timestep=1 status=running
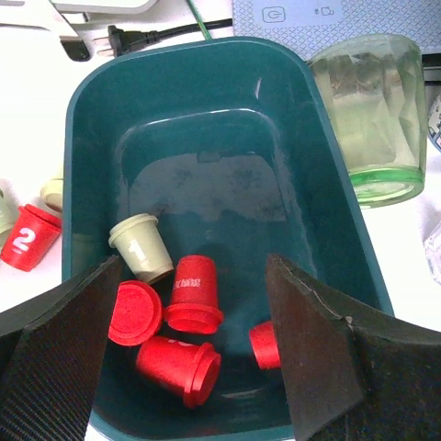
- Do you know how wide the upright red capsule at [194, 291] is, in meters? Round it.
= 0.03
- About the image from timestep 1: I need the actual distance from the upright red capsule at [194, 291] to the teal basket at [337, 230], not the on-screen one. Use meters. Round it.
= 0.09
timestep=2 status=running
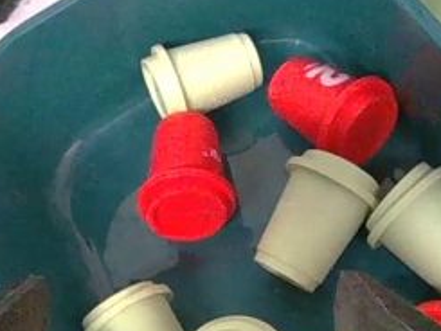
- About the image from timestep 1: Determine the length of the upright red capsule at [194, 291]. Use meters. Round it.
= 0.05
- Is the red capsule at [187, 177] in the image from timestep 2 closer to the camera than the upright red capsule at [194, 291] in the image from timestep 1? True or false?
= False.
